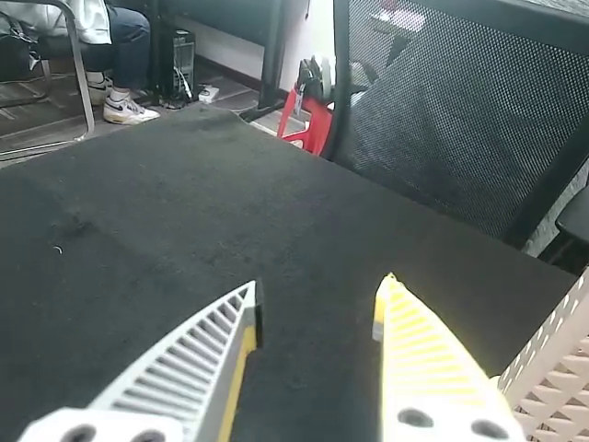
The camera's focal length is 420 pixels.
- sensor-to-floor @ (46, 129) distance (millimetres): 1666
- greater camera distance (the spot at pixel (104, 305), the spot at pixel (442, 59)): spot at pixel (442, 59)
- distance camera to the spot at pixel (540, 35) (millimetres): 505
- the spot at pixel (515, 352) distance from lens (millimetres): 365
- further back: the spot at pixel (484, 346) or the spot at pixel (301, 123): spot at pixel (301, 123)
